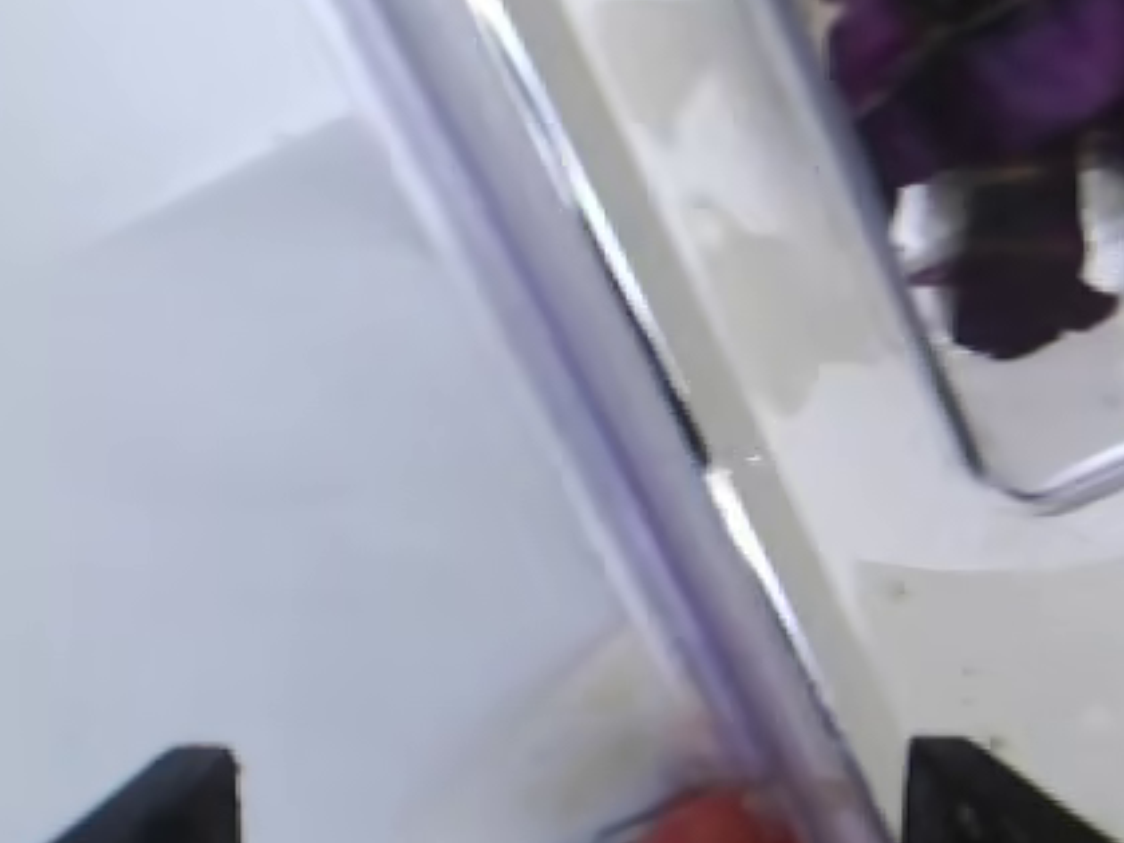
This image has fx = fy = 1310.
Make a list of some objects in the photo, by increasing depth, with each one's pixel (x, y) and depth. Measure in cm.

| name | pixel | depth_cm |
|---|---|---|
| purple leafy vegetable | [903, 145] | 17.2 |
| purple leafy vegetable | [1018, 287] | 18.7 |

